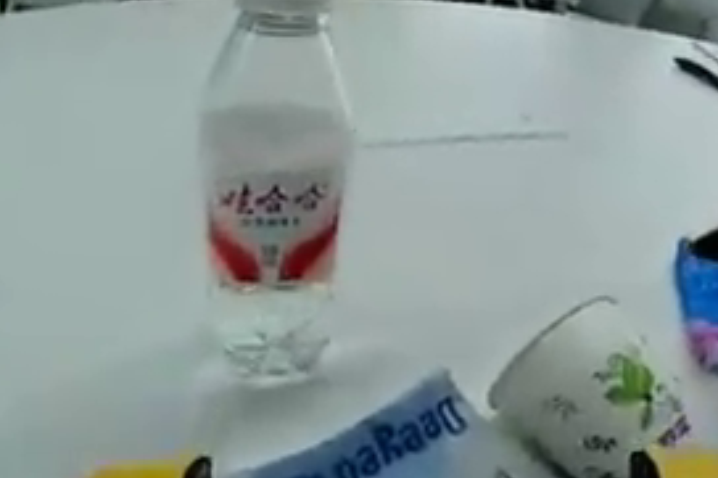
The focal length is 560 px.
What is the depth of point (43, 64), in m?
0.52
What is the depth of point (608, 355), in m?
0.20
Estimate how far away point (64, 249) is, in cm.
28.4
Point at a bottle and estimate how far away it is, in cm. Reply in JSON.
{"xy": [275, 112], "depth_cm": 16.8}
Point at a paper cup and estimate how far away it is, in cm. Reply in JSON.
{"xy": [587, 397], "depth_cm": 18.9}
